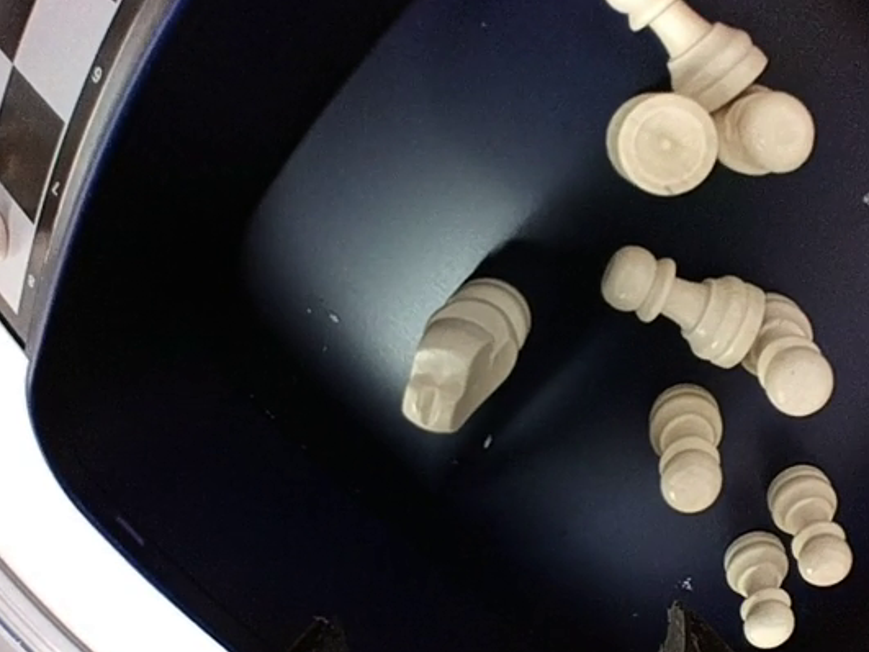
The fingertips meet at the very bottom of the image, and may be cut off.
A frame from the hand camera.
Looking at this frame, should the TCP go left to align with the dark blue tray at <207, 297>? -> Yes
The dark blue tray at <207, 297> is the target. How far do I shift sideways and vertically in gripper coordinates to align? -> Left: 7.0cm, up: 4.8cm
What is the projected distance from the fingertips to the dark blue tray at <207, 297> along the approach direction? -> Roughly 5.6cm
